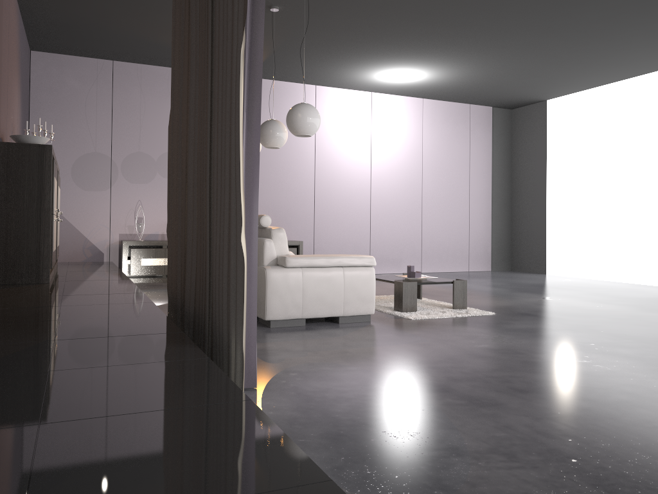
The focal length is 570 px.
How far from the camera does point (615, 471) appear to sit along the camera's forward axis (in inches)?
70.3

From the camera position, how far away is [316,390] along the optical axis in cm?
264

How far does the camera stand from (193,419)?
134 centimetres

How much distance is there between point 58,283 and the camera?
4372 millimetres

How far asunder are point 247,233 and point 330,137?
6634mm

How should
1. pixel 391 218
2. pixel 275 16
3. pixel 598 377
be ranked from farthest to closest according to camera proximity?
pixel 391 218 → pixel 275 16 → pixel 598 377

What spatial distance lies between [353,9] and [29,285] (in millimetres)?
3970

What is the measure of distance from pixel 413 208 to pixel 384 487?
8.20 metres

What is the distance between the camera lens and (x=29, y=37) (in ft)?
22.5

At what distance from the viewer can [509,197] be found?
10.6 meters

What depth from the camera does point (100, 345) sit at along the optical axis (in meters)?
2.15

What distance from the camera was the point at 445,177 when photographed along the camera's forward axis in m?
9.97

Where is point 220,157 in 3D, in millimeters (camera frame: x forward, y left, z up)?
(2490, 476, 269)

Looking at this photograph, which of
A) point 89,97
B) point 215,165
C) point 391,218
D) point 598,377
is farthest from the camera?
point 391,218

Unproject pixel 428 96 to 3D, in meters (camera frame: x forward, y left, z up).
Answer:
(9.67, -1.70, 2.07)

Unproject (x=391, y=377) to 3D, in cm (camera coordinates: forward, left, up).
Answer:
(289, -32, -80)

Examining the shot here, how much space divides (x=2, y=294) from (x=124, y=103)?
4.68 m

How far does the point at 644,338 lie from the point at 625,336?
0.12m

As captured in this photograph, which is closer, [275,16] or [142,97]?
[275,16]

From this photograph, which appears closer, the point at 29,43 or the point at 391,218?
the point at 29,43

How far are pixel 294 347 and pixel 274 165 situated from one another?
539 cm

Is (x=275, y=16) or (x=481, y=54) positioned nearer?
(x=275, y=16)

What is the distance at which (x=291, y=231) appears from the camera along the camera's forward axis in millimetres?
8791
